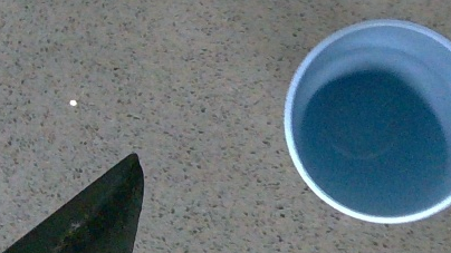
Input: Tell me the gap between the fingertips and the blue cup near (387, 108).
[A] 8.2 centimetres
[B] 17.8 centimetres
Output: [B]
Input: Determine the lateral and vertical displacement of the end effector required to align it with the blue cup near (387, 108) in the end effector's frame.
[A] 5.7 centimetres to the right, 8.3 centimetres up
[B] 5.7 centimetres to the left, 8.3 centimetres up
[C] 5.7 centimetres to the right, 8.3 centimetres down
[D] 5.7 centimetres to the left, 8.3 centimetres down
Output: [C]
